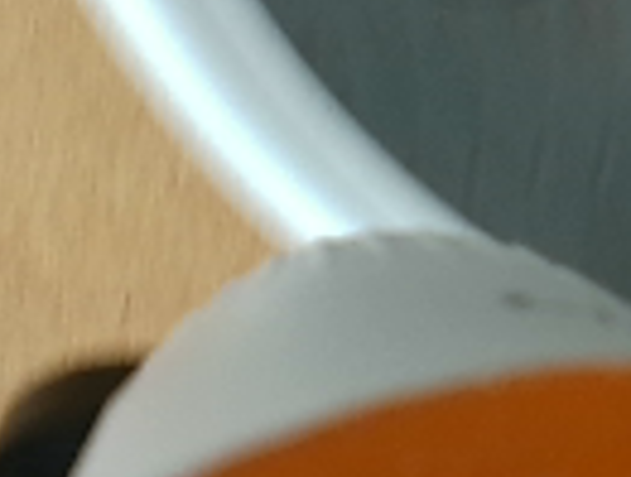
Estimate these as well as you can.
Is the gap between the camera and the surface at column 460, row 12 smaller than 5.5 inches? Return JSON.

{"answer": false}

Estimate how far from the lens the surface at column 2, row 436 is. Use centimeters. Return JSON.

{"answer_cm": 52.2}

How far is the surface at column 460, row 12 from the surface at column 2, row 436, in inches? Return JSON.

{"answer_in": 13.9}

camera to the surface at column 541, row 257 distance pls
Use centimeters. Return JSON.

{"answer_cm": 23.4}

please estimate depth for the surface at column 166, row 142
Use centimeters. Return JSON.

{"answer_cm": 45.8}

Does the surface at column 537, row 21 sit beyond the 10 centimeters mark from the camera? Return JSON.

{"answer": true}

